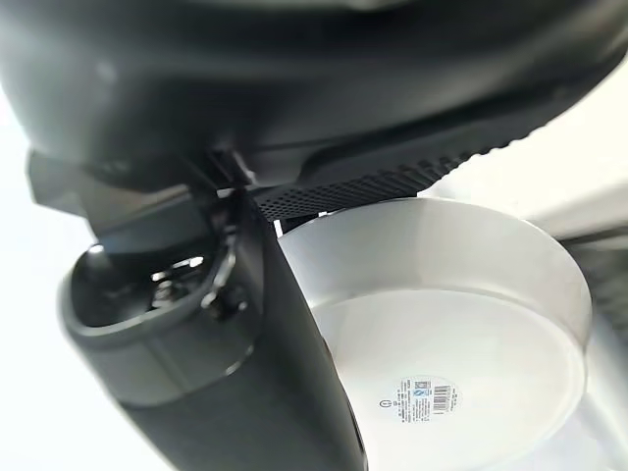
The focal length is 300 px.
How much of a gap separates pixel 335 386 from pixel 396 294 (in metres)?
0.040

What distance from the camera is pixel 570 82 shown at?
0.178 feet

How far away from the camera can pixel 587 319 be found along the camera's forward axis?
126 mm

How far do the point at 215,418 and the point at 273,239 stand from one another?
0.127 ft

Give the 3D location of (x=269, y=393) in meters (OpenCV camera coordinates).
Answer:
(-0.009, 0.031, 0.061)

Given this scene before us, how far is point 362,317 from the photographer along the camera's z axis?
108 mm

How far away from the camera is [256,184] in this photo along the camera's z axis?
0.201 feet

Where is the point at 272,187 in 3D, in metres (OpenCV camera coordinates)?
(-0.010, -0.014, 0.072)

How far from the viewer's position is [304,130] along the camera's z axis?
0.054 m

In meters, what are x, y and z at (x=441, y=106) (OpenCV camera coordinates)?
(0.023, -0.026, 0.055)

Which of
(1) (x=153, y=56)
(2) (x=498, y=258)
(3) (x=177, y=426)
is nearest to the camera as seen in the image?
(1) (x=153, y=56)

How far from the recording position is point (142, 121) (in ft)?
0.152

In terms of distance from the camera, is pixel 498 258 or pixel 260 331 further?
pixel 498 258

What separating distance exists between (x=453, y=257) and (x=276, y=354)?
3.10 inches

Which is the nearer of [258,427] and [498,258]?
[258,427]

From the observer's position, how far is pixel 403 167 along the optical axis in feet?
0.215

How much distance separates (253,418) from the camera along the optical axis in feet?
0.202

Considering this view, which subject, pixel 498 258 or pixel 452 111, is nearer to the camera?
pixel 452 111

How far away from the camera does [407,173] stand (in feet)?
0.264

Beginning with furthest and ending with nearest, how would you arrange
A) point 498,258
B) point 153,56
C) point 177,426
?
point 498,258 → point 177,426 → point 153,56

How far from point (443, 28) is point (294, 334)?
61mm
